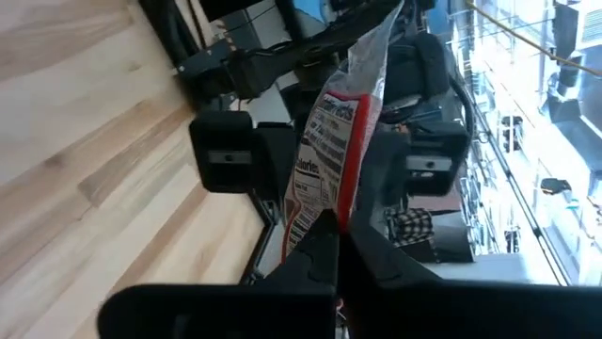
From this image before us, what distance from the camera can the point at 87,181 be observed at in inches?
15.91

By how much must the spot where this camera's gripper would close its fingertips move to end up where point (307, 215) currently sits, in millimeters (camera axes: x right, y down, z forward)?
(-10, -2, 9)

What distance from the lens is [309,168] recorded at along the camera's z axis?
11.8cm

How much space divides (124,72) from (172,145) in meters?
0.139

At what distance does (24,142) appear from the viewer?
347mm

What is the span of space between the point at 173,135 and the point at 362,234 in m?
0.551

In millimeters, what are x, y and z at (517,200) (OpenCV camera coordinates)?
(3939, 505, 5647)

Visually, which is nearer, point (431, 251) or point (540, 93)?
point (540, 93)

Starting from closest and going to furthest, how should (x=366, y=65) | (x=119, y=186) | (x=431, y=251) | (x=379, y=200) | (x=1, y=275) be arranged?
1. (x=366, y=65)
2. (x=379, y=200)
3. (x=1, y=275)
4. (x=119, y=186)
5. (x=431, y=251)

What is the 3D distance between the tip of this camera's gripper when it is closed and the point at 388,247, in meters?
0.035

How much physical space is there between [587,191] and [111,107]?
599.7 cm

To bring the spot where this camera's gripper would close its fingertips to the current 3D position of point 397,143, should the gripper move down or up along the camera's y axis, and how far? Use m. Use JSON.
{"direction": "up", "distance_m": 0.038}

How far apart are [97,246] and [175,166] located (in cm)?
19.2

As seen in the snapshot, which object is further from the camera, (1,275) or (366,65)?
(1,275)

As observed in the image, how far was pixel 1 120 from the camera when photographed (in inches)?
13.05

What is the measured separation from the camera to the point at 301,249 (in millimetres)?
76

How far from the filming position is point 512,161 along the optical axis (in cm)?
581.8

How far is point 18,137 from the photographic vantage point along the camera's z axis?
0.343m

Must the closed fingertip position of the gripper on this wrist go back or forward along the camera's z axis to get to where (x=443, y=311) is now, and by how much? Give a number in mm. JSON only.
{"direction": "back", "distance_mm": 71}

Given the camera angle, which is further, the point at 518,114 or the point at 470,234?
the point at 470,234

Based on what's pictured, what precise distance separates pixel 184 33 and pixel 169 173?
28.4cm

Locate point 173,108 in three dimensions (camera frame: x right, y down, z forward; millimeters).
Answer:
(-247, -120, 574)

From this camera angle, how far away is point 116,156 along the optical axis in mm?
449

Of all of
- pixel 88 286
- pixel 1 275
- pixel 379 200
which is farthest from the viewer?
pixel 88 286

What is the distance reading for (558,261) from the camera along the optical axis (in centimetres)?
502.0

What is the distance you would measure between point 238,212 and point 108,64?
389 mm

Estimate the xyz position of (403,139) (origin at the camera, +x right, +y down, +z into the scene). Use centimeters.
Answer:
(6.8, -2.3, 21.2)
